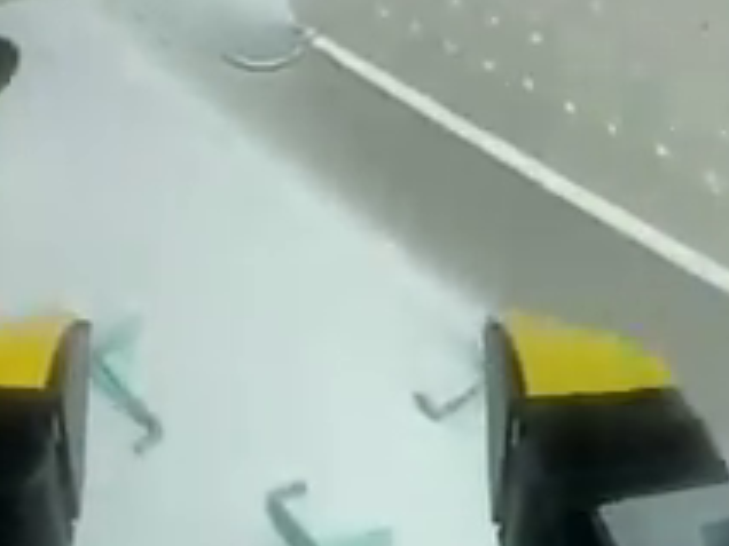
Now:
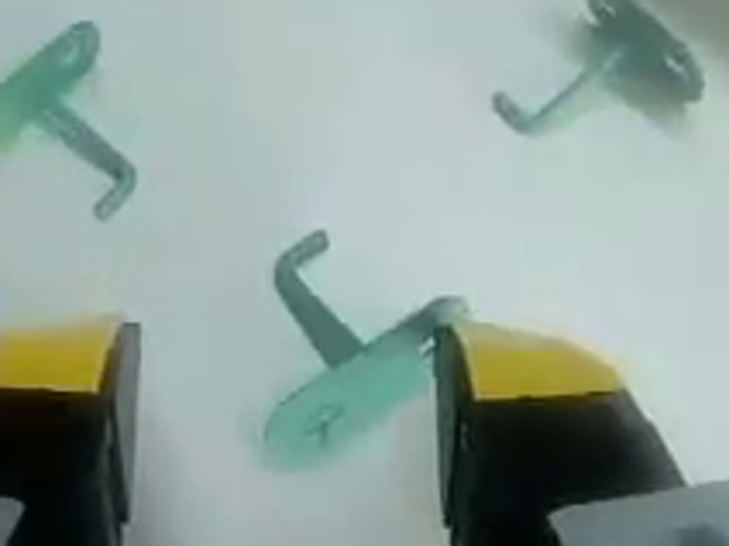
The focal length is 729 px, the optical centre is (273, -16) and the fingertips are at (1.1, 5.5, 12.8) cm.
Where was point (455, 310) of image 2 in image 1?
[389, 540]
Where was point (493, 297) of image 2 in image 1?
[419, 540]
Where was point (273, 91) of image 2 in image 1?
[265, 379]
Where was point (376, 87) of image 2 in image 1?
[340, 386]
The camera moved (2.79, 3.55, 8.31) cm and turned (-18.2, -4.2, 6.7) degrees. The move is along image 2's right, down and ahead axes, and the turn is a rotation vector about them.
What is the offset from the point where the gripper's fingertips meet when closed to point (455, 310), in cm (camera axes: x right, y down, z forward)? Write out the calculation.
In image 1: (389, 540)
Lens distortion: too large to triangulate
Depth by eye ~ 13.8 cm
Right of the camera ~ 3.8 cm
Down from the camera ~ 6.8 cm
From the fingertips = (right, down, depth) - fingertips = (3.8, 6.8, 13.8) - (1.1, 5.5, 12.8) = (2.7, 1.3, 1.0) cm
Is that point where the fingertips would close? maybe
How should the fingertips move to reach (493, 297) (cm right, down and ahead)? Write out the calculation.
In image 1: (419, 540)
Lens distortion: too large to triangulate
Depth by eye ~ 13.8 cm
Right of the camera ~ 4.6 cm
Down from the camera ~ 6.6 cm
From the fingertips = (right, down, depth) - fingertips = (4.6, 6.6, 13.8) - (1.1, 5.5, 12.8) = (3.5, 1.1, 1.0) cm
Is that point where the fingertips would close? maybe
